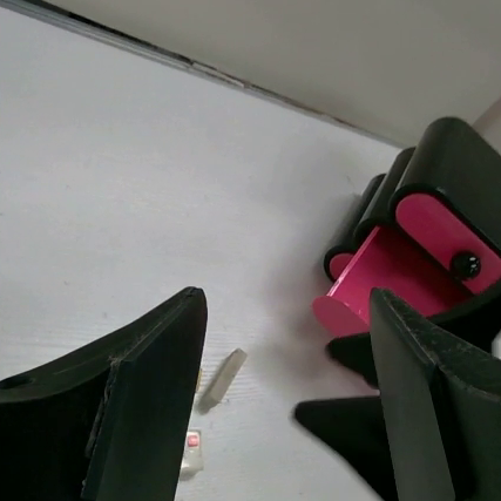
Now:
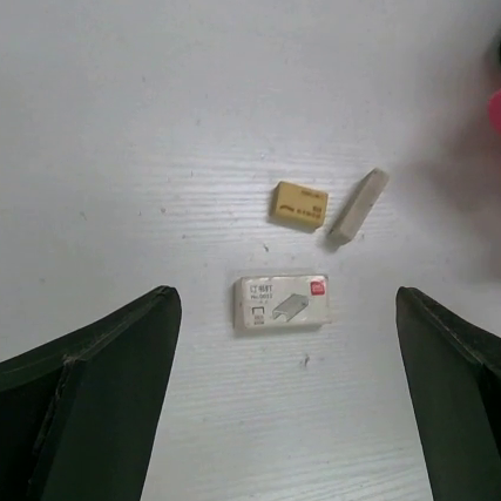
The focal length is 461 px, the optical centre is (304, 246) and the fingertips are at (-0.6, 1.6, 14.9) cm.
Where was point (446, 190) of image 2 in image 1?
[290, 364]
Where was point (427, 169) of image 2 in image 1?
[275, 348]
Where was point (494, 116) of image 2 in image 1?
[317, 312]
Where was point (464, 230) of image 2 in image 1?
[306, 395]
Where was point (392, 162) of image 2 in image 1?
[249, 344]
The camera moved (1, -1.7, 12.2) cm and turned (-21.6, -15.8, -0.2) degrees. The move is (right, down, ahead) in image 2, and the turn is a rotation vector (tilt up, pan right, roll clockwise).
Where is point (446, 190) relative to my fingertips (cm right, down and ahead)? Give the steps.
Match in image 1: (290, 364)
Lens distortion: small, but the parallax is too slight for a reliable depth
Depth ≈ 34.2 cm
Right of the camera = (x - centre x) * depth / focal length = (446 - 304) * 34.2 / 461 = 10.5 cm
Down from the camera = (y - centre y) * depth / focal length = (190 - 246) * 34.2 / 461 = -4.2 cm
Offset = (right, down, depth) - fingertips = (10.5, -4.2, 34.2) - (-0.6, 1.6, 14.9) = (11.1, -5.8, 19.3) cm
Between the fingers? no
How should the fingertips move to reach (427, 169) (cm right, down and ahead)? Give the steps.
Match in image 1: (275, 348)
Lens distortion: small, but the parallax is too slight for a reliable depth
Depth ≈ 34.0 cm
Right of the camera = (x - centre x) * depth / focal length = (427 - 304) * 34.0 / 461 = 9.1 cm
Down from the camera = (y - centre y) * depth / focal length = (169 - 246) * 34.0 / 461 = -5.7 cm
Offset = (right, down, depth) - fingertips = (9.1, -5.7, 34.0) - (-0.6, 1.6, 14.9) = (9.7, -7.3, 19.1) cm
Between the fingers? no
